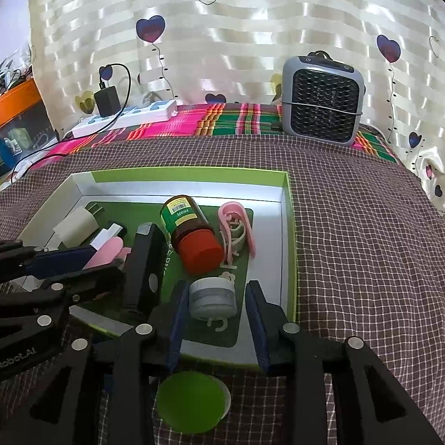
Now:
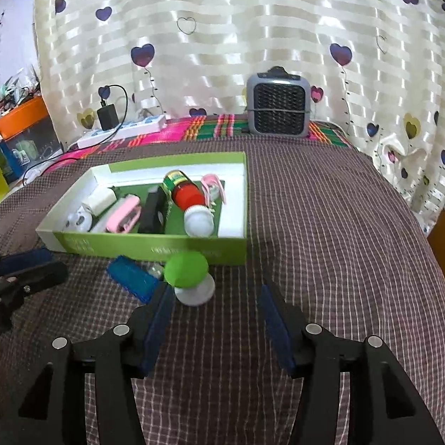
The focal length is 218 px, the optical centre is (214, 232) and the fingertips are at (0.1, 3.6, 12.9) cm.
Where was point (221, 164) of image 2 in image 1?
[249, 184]
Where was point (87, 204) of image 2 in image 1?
[58, 232]
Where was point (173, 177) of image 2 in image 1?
[175, 210]
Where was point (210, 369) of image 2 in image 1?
out of view
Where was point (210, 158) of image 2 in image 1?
[234, 174]
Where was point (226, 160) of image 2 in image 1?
[257, 181]
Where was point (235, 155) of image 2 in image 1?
[271, 174]
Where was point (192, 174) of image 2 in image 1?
[205, 194]
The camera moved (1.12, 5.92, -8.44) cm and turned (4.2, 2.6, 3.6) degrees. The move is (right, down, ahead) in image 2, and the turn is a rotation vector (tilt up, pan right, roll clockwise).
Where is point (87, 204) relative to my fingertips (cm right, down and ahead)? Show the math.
In image 1: (58, 232)
Lens distortion: too large to triangulate
Depth by eye ≈ 24.2 cm
Right of the camera ≈ -16.3 cm
Down from the camera ≈ -3.6 cm
From the fingertips = (right, down, depth) - fingertips = (-16.3, -3.6, 24.2) - (0.1, 3.6, 12.9) = (-16.4, -7.2, 11.3) cm
Is that point where the fingertips would close? no
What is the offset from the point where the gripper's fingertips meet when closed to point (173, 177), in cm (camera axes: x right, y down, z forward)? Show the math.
In image 1: (175, 210)
Lens distortion: small
Without the rotation = (175, 210) rotated by (-4.2, -2.6, -3.6) degrees = (164, 229)
Shift in y = 229 - 177 = 52 px
Pixels from centre = 229 - 232 = -3 px
Depth = (focal length · move down - pixels from centre · move ahead) / shift = (218 · 5.92 - (-3) · (-8.44)) / 52 = (1290.56 - 25.32) / 52 = 1265.24 / 52 = 24.3 cm
Right of the camera ≈ -4.8 cm
Down from the camera ≈ -6.3 cm
From the fingertips = (right, down, depth) - fingertips = (-4.8, -6.3, 24.3) - (0.1, 3.6, 12.9) = (-4.9, -9.9, 11.4) cm
Is that point where the fingertips would close? no
